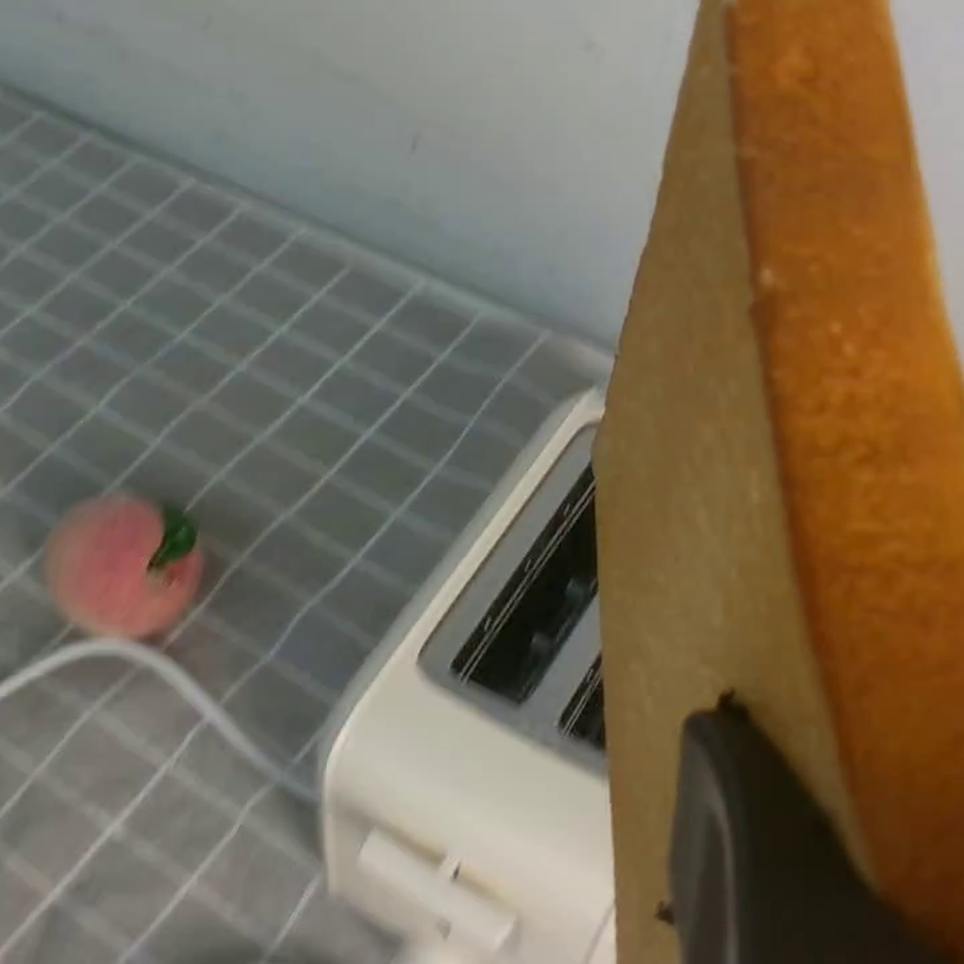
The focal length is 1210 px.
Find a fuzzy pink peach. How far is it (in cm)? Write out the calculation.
Position in the image: (123, 597)
Opposite edges: (46, 567), (201, 567)
Span in the image = 201 − 46 = 155 px
Real span ≈ 7.6 cm
Depth = focal length × real span ÷ span in the image = 1210 × 7.6 ÷ 155 = 59.3 cm
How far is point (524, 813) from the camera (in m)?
0.39
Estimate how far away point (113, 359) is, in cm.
75.8
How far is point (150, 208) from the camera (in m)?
0.85
